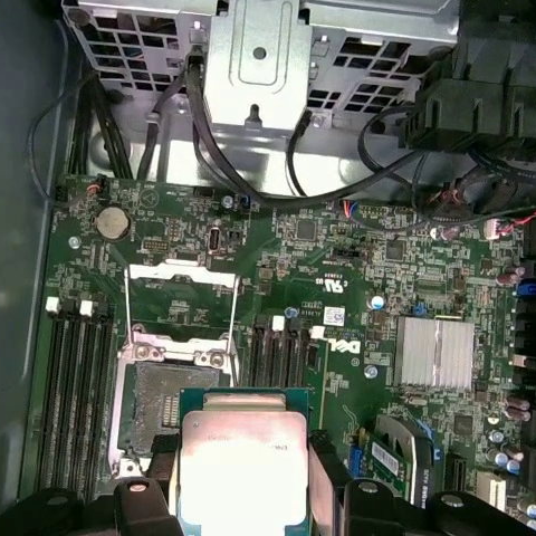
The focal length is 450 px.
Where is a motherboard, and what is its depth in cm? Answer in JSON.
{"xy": [181, 287], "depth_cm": 28.1}
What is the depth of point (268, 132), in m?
0.211
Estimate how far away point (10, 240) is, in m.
0.233
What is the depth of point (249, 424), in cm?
14.8
